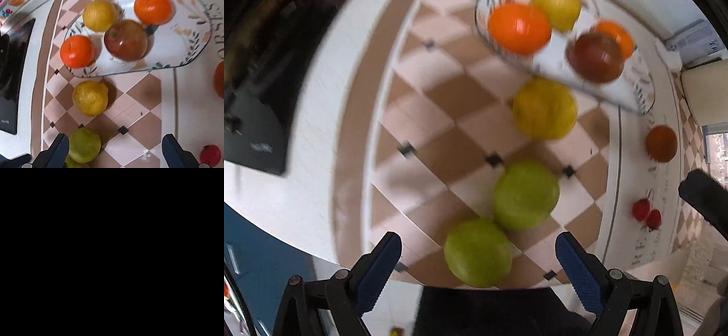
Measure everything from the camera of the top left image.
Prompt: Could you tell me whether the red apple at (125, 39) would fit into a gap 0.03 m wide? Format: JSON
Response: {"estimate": false}

